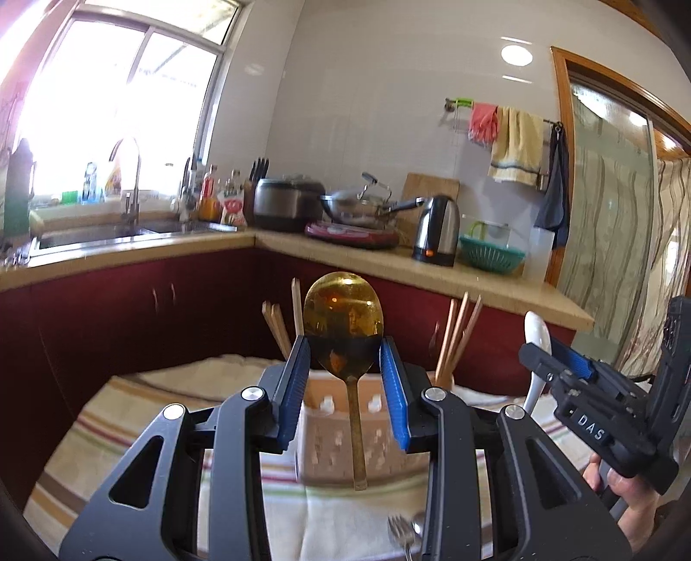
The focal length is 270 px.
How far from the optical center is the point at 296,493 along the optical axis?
241 millimetres

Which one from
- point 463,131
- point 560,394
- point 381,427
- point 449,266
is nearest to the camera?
point 560,394

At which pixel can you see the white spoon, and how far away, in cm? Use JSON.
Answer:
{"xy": [535, 329], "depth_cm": 17.0}

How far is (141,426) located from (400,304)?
662 mm

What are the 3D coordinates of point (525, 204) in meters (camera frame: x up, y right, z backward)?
(0.334, 0.811, -0.972)

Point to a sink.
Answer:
(95,235)

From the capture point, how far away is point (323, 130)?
1.36m

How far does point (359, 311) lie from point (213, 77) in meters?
1.72

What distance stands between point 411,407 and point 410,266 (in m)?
0.70

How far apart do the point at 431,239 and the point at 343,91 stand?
1.10m

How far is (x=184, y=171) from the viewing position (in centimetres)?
102.8

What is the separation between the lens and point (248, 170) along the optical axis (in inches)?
48.56

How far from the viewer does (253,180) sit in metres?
1.19

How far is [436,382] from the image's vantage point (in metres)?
0.30

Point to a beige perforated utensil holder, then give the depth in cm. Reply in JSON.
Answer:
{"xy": [337, 436], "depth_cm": 22.8}

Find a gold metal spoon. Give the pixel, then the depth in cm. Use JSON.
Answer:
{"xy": [343, 315], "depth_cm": 11.9}

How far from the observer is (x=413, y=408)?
2.89 inches

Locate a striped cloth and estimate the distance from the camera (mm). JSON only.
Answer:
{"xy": [151, 410], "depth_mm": 295}

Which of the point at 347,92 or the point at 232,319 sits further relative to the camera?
the point at 347,92

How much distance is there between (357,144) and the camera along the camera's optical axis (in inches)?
50.49

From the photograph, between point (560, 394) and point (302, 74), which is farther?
point (302, 74)

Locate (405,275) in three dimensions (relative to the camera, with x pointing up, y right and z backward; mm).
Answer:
(10, 159, -696)
